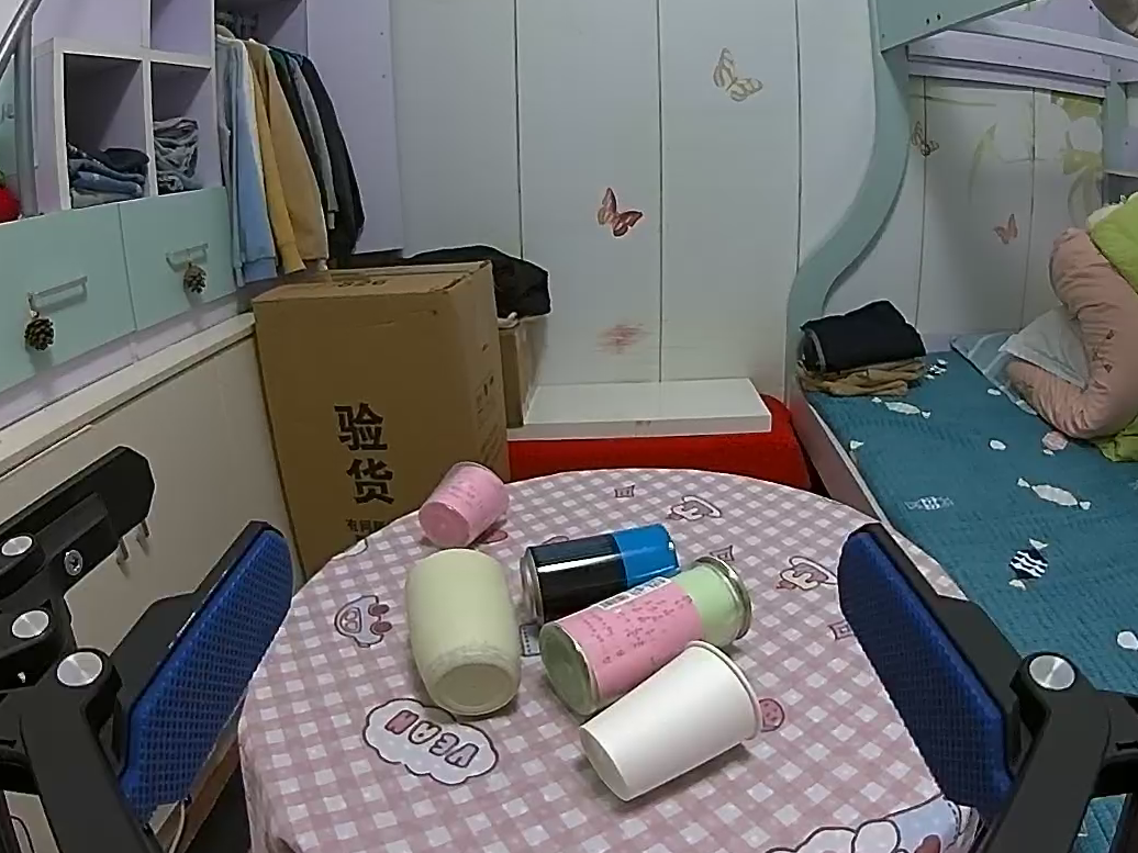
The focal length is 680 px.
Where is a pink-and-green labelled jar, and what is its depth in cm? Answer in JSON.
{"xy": [642, 630], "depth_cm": 39.0}
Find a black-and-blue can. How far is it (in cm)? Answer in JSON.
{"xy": [600, 565], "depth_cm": 46.9}
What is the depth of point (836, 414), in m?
1.513
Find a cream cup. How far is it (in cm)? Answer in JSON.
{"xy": [459, 646], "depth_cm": 37.8}
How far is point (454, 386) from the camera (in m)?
1.244
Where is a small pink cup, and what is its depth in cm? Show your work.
Pixel: (462, 503)
Opposite edges: (436, 487), (490, 531)
Size in the image = sqrt((490 - 436)^2 + (531 - 487)^2) = 70 px
Real size: about 6.3 cm
Distance = focal length * real size / size in the image = 680 * 6.3 / 70 = 61.2 cm
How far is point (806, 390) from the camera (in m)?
1.701
